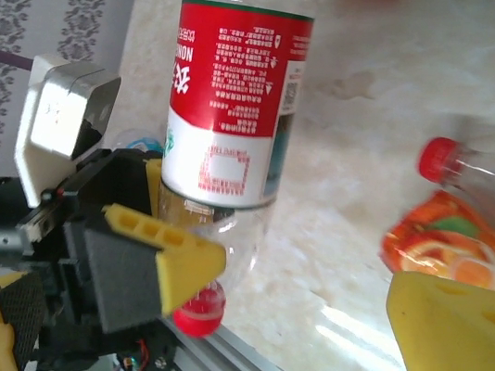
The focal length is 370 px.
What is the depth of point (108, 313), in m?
0.173
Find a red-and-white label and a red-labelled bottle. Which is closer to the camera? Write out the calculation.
Red-and-white label: at (241, 55), depth ~ 15.1 cm
Red-labelled bottle: at (479, 173), depth ~ 22.4 cm
Depths: 15.1 < 22.4
Answer: red-and-white label
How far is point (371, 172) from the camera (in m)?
0.310
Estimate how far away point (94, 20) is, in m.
0.743
